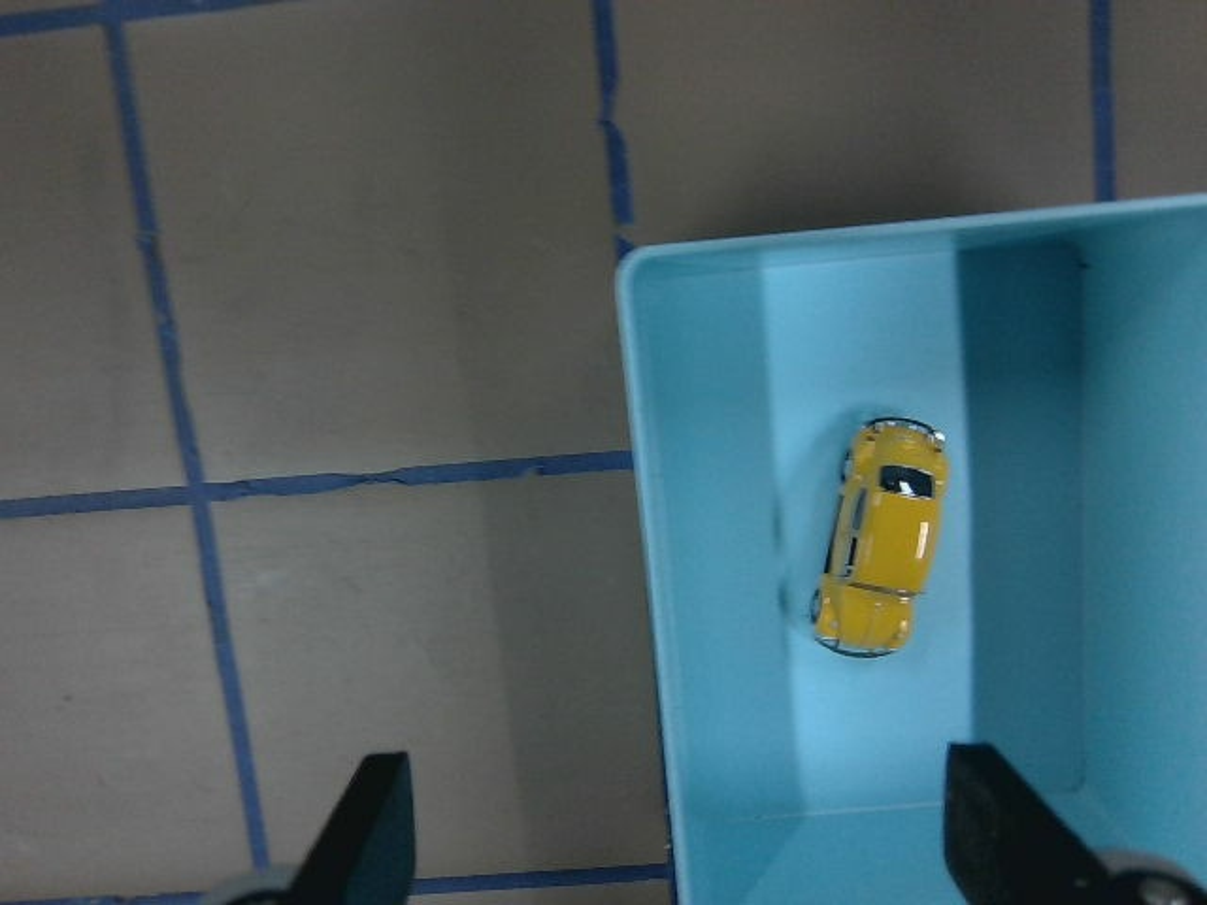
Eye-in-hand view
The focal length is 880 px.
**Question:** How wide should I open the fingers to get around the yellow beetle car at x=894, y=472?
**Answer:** 5 centimeters

